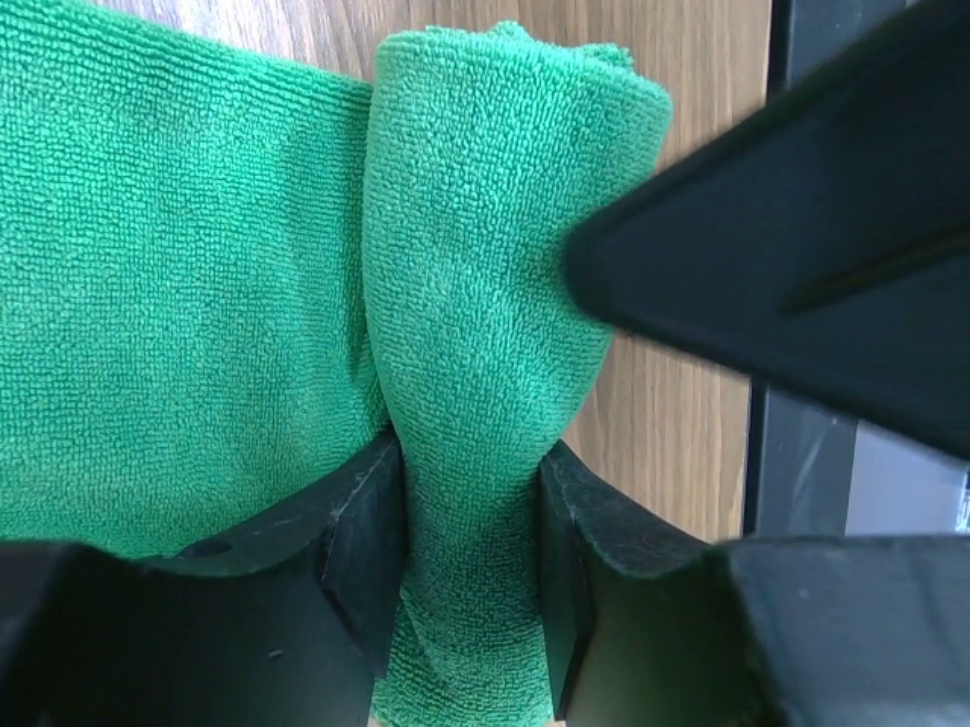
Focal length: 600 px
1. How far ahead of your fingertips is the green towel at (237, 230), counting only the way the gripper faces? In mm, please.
Roughly 14 millimeters.
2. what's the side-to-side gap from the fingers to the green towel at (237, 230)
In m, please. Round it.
0.04 meters left.
